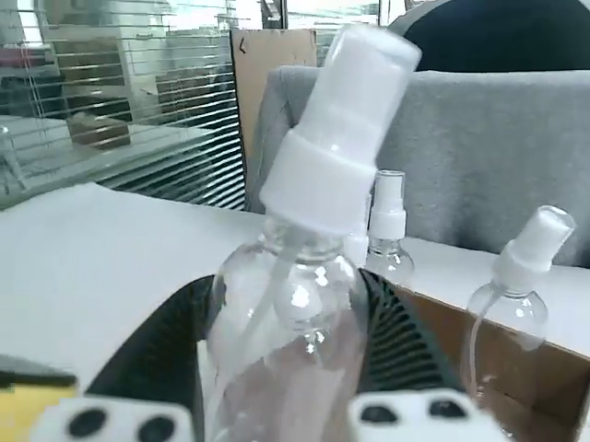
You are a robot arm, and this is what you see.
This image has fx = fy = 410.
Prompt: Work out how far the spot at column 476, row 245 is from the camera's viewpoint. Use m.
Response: 0.456m.

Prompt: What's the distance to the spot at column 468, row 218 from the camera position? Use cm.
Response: 44.1cm.

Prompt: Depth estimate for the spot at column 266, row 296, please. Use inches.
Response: 3.8in.

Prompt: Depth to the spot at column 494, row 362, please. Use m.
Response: 0.245m.

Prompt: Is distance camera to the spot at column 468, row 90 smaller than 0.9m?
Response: Yes.

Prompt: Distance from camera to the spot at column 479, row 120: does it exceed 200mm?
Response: Yes.

